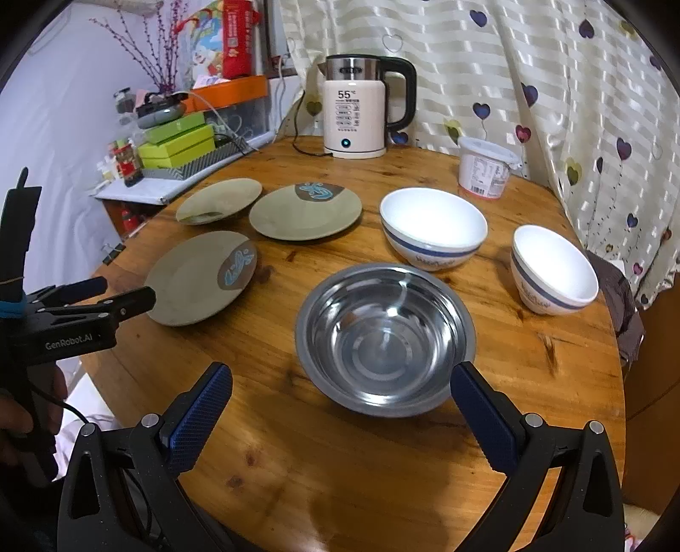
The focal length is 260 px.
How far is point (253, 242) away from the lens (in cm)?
31.7

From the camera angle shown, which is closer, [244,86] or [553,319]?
[553,319]

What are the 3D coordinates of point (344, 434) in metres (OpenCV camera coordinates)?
(0.004, 0.103, 0.163)

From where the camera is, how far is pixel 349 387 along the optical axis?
177 mm

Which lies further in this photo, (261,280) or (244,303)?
(261,280)

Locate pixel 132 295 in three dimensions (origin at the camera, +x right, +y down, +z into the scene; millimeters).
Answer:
(-149, 5, 145)

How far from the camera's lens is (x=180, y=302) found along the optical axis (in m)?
0.25

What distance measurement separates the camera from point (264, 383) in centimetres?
19.2

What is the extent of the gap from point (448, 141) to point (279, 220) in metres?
0.51

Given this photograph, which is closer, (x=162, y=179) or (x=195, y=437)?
(x=195, y=437)

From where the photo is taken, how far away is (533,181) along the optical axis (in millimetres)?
493

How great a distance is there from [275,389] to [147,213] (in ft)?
3.77

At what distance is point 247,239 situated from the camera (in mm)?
298

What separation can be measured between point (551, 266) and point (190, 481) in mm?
401

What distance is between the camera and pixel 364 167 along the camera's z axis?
476mm

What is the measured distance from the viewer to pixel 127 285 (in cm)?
27.6

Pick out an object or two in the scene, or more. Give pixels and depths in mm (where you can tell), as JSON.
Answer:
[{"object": "shiny stainless-steel bowl", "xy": [384, 335], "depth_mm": 213}, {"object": "blue band", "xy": [542, 292]}, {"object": "white lidded plastic tub", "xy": [485, 168], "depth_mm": 353}]

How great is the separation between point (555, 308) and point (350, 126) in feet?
1.58
